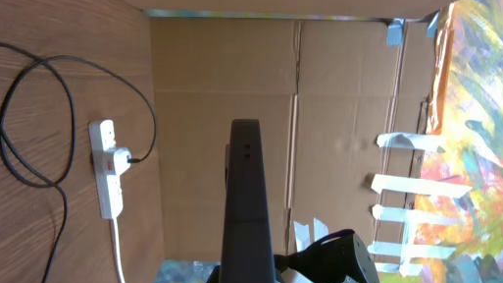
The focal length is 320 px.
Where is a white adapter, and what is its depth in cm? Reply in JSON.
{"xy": [111, 165], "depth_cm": 62.7}
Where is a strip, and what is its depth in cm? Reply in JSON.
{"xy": [417, 186], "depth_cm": 105.9}
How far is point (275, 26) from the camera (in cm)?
93.1
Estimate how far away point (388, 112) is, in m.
0.988
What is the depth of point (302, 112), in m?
0.998
